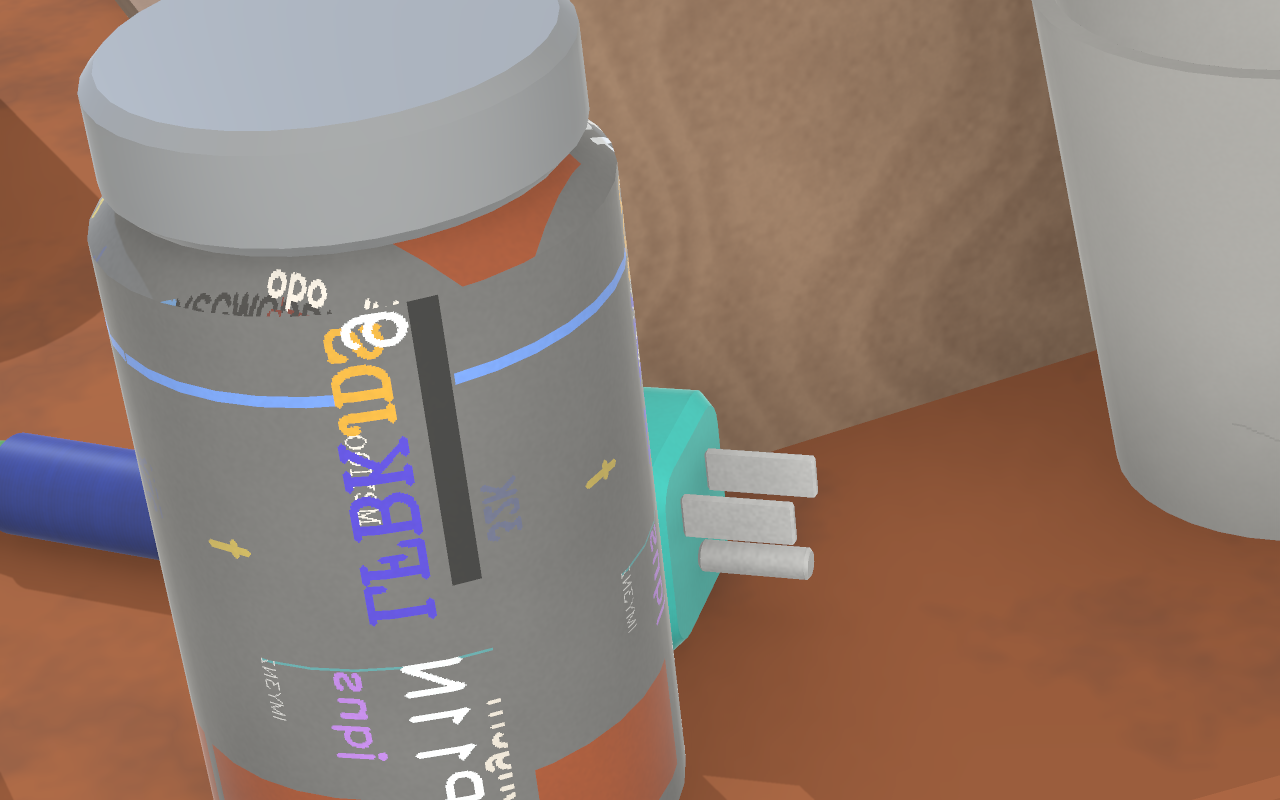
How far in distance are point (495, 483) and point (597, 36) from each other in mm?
109

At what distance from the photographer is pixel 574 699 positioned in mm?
326

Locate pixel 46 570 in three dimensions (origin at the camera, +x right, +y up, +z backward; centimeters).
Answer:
(-9.5, -2.7, -43.1)

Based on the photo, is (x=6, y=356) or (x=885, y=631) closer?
(x=885, y=631)

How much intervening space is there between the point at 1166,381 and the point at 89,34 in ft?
1.082

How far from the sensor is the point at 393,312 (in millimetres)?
292

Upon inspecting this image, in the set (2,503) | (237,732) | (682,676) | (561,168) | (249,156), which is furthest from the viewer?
(2,503)

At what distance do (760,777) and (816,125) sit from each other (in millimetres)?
107

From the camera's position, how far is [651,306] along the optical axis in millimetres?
419

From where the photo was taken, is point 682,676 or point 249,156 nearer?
point 249,156

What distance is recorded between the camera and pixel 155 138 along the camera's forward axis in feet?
0.952

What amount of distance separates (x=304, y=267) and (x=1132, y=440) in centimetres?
16.5

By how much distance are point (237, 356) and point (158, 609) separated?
5.15 inches

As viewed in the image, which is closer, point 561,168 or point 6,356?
point 561,168

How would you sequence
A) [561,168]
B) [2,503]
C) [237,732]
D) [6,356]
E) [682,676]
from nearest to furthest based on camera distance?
[561,168], [237,732], [682,676], [2,503], [6,356]

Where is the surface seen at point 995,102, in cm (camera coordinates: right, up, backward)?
(5.7, 4.7, -42.8)

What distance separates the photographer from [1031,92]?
0.430 meters

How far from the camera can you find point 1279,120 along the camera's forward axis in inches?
14.10

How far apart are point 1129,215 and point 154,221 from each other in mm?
150

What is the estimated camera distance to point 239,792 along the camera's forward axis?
33.6 cm

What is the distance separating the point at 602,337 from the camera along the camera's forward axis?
313mm

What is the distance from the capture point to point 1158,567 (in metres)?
0.400

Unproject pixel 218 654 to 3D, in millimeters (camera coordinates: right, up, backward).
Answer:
(-51, -31, -324)
